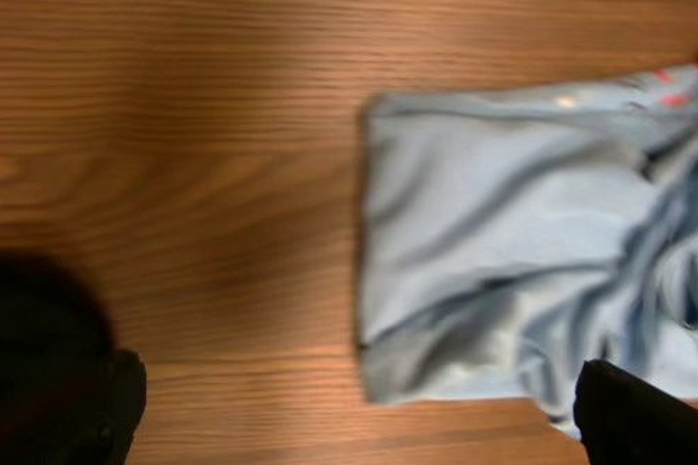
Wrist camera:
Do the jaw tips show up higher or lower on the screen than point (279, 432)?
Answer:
higher
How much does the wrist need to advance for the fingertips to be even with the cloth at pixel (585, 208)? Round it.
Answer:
7 inches
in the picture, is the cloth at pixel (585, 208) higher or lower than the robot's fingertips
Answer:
higher
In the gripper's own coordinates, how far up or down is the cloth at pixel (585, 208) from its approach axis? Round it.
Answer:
down: 2 inches
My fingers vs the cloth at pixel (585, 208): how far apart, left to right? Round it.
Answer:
right: 5 inches
